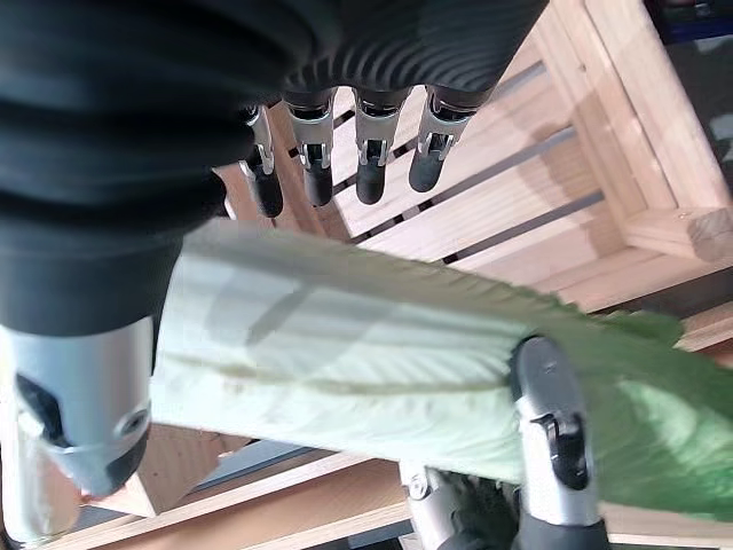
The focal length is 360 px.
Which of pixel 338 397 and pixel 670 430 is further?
pixel 670 430

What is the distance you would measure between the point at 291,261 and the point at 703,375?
0.553 feet

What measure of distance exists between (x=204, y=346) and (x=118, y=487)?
0.036m

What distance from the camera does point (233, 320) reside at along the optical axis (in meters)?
0.098

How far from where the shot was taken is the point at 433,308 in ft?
0.366

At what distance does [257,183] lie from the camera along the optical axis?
16.0 cm

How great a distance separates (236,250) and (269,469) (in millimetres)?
371

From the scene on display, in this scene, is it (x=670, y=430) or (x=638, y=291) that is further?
(x=638, y=291)

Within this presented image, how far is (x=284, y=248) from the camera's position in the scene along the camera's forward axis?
110 millimetres

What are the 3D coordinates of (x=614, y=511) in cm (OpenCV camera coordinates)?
(20.4, 16.7, 28.2)

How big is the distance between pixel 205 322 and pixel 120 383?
3.7 centimetres

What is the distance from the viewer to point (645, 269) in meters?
0.325

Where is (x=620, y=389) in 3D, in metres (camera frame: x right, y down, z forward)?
(0.095, 0.034, 0.129)

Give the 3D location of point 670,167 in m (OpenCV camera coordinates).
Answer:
(0.262, -0.102, 0.299)

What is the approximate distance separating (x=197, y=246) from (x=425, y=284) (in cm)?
6.8

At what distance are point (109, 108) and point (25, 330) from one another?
0.106ft

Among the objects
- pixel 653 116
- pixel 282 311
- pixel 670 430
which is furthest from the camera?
pixel 653 116

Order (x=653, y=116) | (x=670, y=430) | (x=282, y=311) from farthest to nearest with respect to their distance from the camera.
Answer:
(x=653, y=116)
(x=670, y=430)
(x=282, y=311)

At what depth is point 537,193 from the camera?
0.383 m

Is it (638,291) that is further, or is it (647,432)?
(638,291)

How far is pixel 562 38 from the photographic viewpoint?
32.6 centimetres

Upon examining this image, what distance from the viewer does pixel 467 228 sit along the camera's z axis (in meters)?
0.426

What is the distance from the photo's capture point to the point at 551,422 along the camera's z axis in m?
0.107
